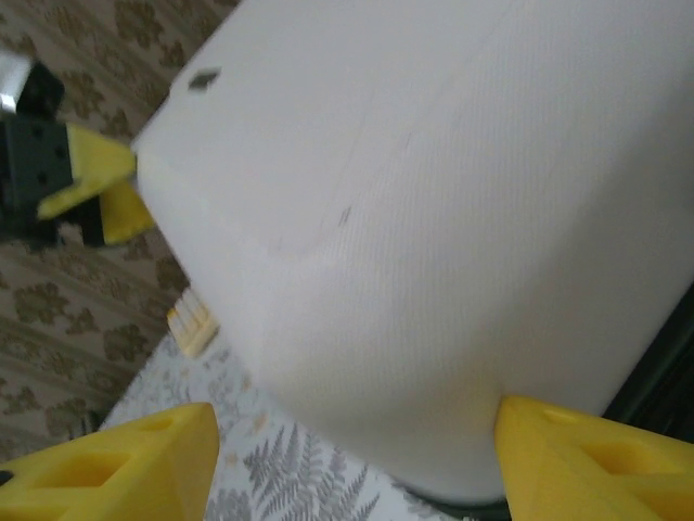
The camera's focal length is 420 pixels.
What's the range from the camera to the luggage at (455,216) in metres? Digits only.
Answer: 0.084
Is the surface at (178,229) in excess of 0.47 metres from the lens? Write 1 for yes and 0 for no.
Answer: 0
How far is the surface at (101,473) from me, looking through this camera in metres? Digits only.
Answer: 0.072
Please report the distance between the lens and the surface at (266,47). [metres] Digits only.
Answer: 0.208
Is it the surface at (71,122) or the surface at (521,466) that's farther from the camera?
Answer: surface at (71,122)
